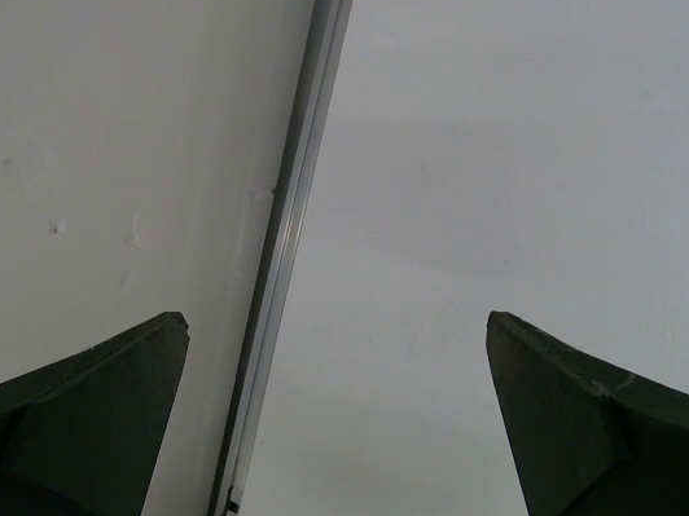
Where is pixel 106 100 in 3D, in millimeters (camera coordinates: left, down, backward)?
(171, -113, -366)

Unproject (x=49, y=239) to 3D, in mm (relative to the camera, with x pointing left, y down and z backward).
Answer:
(197, -12, -340)

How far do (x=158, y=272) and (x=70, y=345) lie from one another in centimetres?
8.9

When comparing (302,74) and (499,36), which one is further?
(302,74)

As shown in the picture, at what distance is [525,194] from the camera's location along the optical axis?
0.349m

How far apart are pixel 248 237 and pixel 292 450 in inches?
8.42

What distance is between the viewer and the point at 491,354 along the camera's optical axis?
0.145 meters

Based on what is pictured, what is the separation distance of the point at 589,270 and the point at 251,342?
0.320 metres

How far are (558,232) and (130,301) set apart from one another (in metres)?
0.322

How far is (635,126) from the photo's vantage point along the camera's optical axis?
322mm

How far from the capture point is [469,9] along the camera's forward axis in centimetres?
40.3

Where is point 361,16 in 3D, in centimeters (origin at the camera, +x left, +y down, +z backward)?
(-1.6, -21.9, -46.0)

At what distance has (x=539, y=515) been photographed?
0.353 ft

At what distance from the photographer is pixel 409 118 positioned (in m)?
0.410

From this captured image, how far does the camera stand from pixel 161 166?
41.2 cm

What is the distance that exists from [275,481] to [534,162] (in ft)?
1.034

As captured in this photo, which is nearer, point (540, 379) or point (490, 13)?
point (540, 379)

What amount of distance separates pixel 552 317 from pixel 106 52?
35.7 centimetres

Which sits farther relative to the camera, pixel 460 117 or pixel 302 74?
pixel 302 74

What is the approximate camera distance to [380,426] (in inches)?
14.50

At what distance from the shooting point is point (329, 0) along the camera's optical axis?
1.705ft

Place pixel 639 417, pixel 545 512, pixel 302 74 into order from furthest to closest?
pixel 302 74 → pixel 545 512 → pixel 639 417

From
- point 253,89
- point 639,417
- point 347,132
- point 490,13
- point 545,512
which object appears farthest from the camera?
point 253,89
